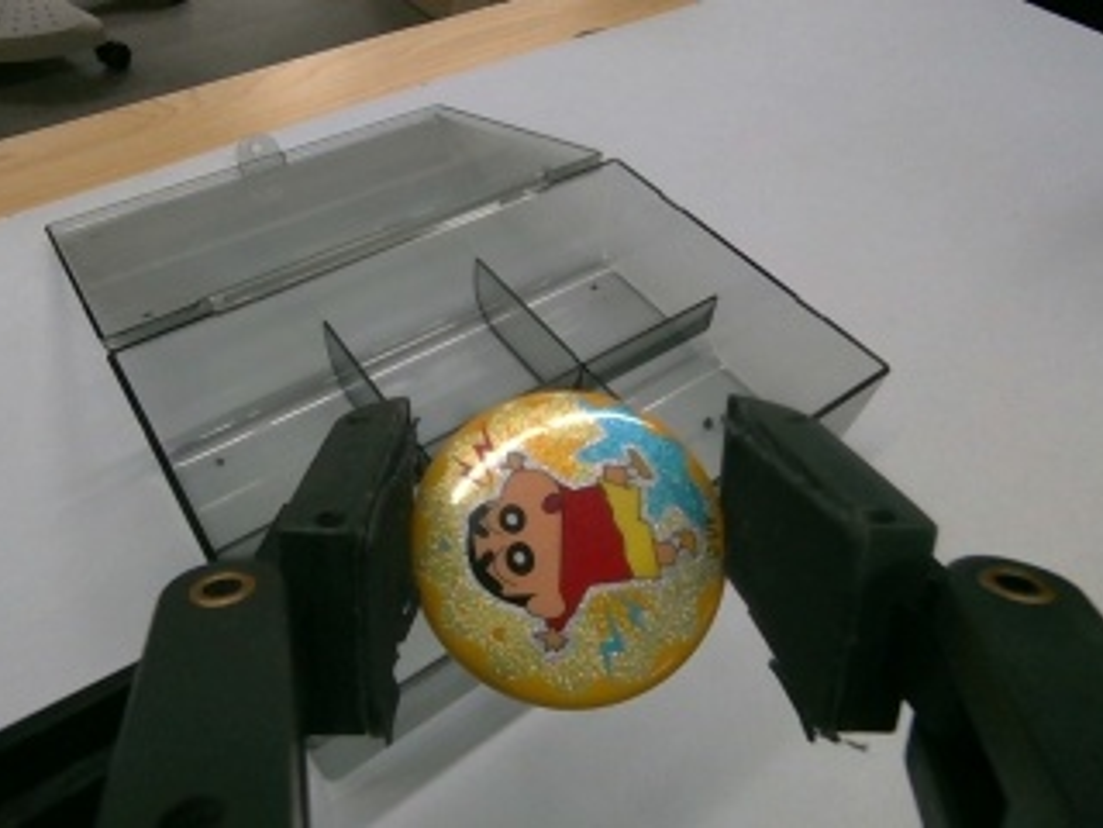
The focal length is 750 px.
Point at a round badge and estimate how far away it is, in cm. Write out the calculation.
Position in the image: (567, 522)
Edge pixels: (568, 395), (568, 705)
Apparent size = 705 - 395 = 310 px
Real size ≈ 3.6 cm
Depth = focal length × real size / apparent size = 750 × 3.6 / 310 = 8.7 cm
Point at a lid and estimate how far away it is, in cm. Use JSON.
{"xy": [211, 243], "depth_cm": 29.5}
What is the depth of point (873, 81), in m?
0.41
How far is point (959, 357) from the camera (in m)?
0.28
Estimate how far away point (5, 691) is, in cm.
18.9
